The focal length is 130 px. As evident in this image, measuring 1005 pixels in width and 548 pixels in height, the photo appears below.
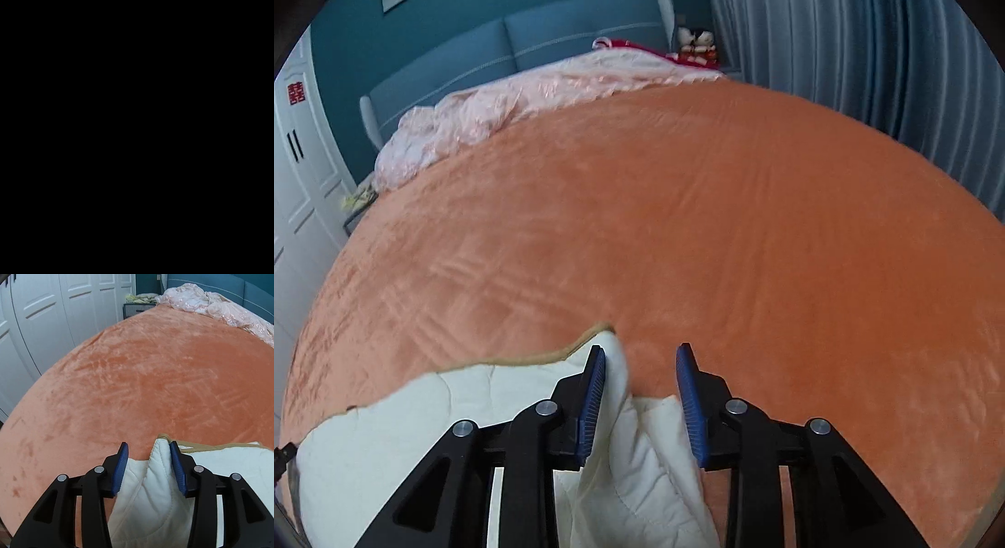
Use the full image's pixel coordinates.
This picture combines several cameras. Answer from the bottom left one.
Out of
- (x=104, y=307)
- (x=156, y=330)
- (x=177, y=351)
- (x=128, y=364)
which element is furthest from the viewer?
(x=104, y=307)

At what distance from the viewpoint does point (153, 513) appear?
85mm

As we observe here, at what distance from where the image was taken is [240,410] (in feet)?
0.667

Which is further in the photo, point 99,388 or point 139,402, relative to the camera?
point 99,388

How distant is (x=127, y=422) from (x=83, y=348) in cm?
30.9

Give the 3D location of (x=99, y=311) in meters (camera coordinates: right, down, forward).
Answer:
(-0.406, -0.993, 0.986)

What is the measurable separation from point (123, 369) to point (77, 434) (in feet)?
0.555

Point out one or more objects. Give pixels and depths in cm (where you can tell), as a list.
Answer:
- crumpled pink blanket (222, 310)
- orange bed cover (158, 375): 26.4 cm
- garment (161, 455): 11.0 cm

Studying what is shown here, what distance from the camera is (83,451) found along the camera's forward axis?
170mm

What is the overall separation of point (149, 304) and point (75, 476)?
1.632 m

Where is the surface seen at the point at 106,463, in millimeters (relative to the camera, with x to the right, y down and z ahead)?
(-22, 37, 86)

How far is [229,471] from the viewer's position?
4.83 inches

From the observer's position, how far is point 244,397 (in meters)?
0.222

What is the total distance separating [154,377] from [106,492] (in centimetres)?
23.7

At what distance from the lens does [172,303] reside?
814 mm

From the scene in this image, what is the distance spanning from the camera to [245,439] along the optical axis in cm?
16.6

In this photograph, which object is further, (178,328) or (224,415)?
(178,328)

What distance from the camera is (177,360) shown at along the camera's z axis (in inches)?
11.80
